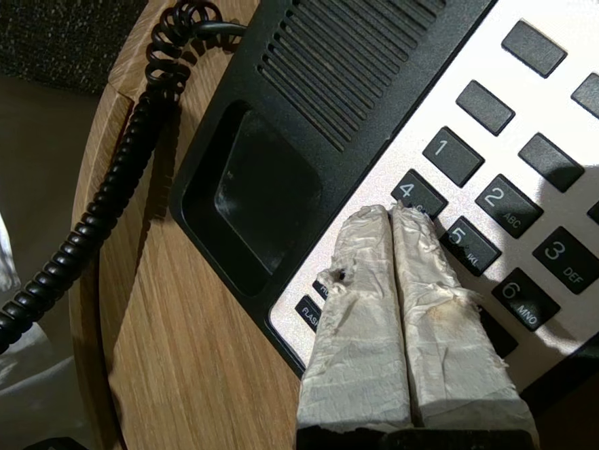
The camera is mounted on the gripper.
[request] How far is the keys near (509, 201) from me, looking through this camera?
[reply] 11.4 centimetres
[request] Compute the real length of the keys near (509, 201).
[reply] 1.5 centimetres
